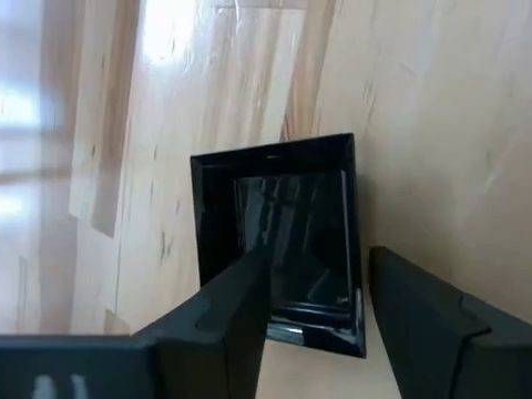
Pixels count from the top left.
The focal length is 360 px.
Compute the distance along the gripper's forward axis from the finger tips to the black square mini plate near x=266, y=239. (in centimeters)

0.8 centimetres

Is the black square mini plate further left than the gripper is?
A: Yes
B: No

A

